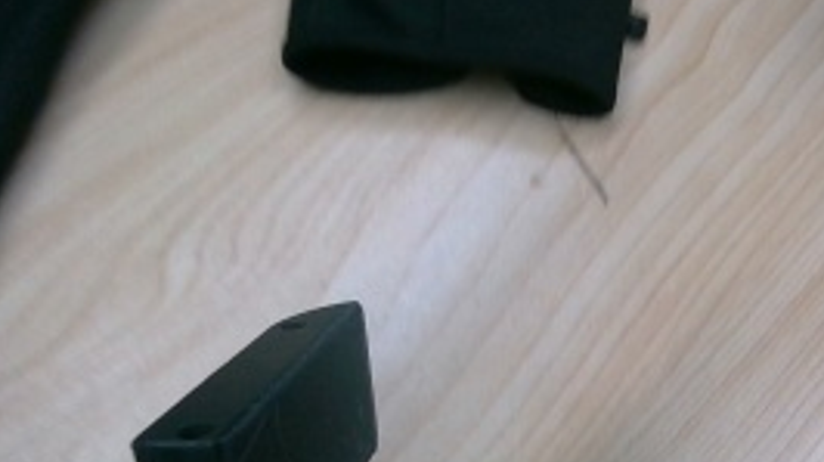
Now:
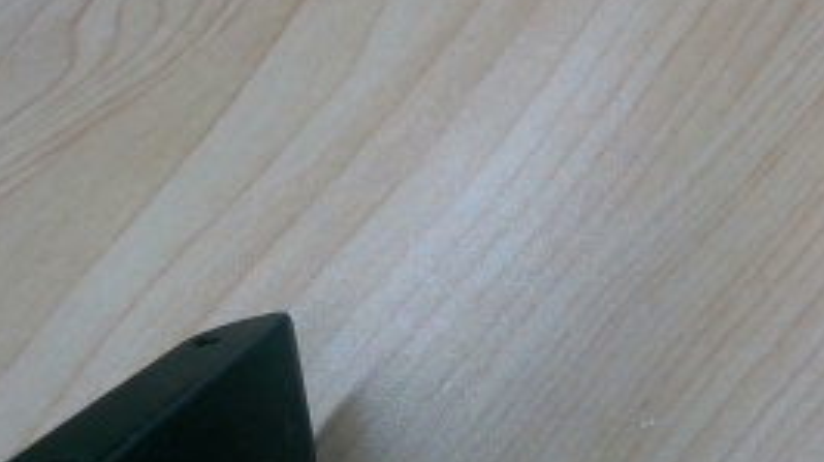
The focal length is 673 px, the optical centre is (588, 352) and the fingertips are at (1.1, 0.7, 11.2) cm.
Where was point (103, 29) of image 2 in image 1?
[187, 263]
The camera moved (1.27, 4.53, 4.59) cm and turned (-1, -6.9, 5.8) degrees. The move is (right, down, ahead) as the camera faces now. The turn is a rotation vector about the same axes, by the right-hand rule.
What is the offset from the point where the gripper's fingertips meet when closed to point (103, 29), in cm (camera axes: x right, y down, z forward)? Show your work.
Same point in image 1: (187, 263)
Lens distortion: small
With the camera's turn undone = (187, 263) rotated by (1, 6.9, -5.8) degrees = (282, 291)
Parallax in y = 291 − 29 = 262 px
Pixels from centre = 291 − 352 = -61 px
Depth = (focal length × move down − pixels from centre × move ahead) / parallax = (673 × 4.53 − (-61) × 4.59) / 262 = (3048.69 − (-279.99)) / 262 = 3328.68 / 262 = 12.7 cm
Right of the camera ≈ -9.3 cm
Down from the camera ≈ -6.2 cm
Offset = (right, down, depth) − fingertips = (-9.3, -6.2, 12.7) − (1.1, 0.7, 11.2) = (-10.4, -6.9, 1.5) cm
Between the fingers? no
